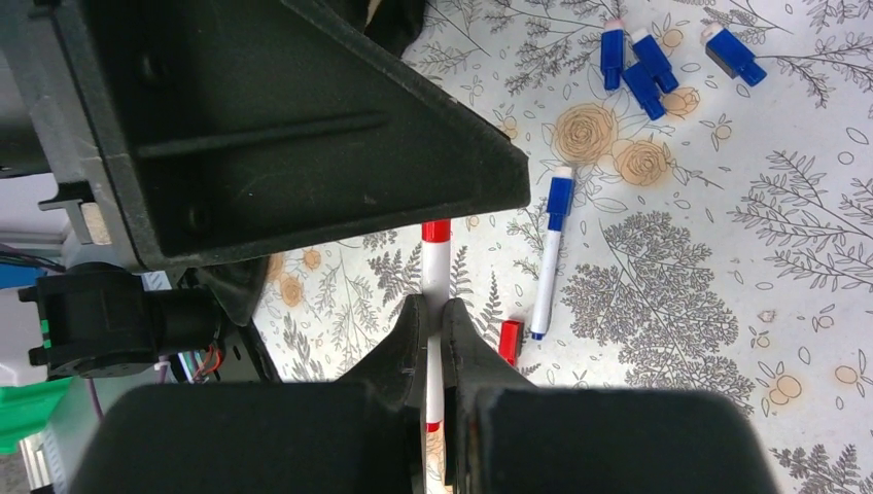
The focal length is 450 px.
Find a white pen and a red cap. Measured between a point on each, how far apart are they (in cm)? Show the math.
White pen: pixel (559, 203), depth ≈ 27.9 cm
Red cap: pixel (431, 236), depth ≈ 13.3 cm
Difference in the image plane ≈ 8.1 cm
Depth difference = 27.9 − 13.3 = 14.6 cm
Distance = √(difference in the image plane² + depth difference²) = √(8.1² + 14.6²) = 16.7 cm
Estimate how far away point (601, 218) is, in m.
0.277
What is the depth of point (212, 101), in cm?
9.3
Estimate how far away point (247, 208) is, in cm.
10.1
